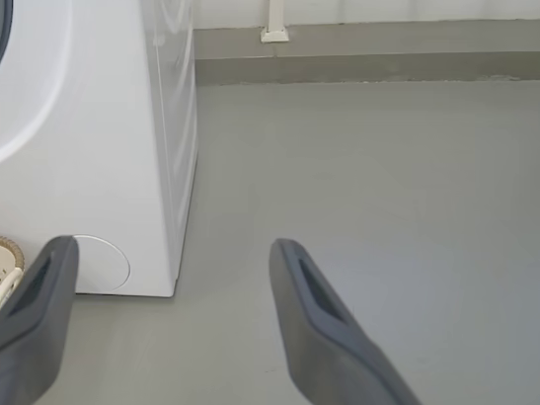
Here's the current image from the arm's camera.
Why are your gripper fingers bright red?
They aren't red; they're dark grey.
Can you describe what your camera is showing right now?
A white front-loading appliance, which looks like a washing machine, stands on the left of a plain grey floor. A raised ledge runs along the back, with a white post base on it, and a woven-rimmed object is partly visible at the left edge. My two grey gripper fingers reach in from the bottom, with nothing between them.
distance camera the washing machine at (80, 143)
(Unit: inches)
The range from the camera to the washing machine at (80, 143) is 19.1 inches.
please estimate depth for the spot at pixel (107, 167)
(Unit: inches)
Judging by eye, the spot at pixel (107, 167) is 19.9 inches from the camera.
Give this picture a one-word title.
Laundry
